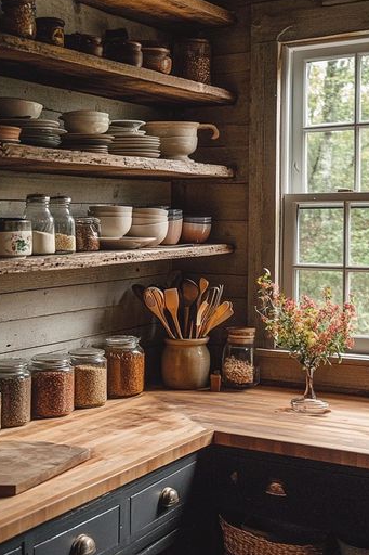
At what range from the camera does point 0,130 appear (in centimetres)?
237

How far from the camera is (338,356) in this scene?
3.28m

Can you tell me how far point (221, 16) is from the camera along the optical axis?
3.39 meters

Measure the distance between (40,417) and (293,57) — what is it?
1.82m

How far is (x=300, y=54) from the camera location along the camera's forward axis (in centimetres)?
344

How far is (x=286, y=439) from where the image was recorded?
2645 mm

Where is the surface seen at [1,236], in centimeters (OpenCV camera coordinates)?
(-54, -12, 243)

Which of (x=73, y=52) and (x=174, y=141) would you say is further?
(x=174, y=141)

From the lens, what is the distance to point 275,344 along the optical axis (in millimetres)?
3461

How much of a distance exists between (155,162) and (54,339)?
0.76 meters

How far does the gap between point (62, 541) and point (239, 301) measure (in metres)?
1.68

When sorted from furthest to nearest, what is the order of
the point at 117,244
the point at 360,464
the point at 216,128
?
the point at 216,128 → the point at 117,244 → the point at 360,464

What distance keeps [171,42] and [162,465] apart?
203cm

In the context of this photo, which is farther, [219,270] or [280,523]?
[219,270]

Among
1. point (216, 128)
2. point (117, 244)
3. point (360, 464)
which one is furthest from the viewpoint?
point (216, 128)

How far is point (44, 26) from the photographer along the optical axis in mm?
2610

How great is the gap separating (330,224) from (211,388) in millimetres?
841

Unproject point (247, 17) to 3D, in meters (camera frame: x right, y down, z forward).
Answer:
(0.27, -1.11, 3.50)

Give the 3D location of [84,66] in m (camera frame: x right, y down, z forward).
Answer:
(-0.33, -0.69, 2.69)

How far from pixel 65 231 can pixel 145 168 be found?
41cm

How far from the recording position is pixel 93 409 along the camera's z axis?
9.80 ft

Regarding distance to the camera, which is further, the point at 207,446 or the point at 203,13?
the point at 203,13

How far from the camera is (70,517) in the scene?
2.16 meters
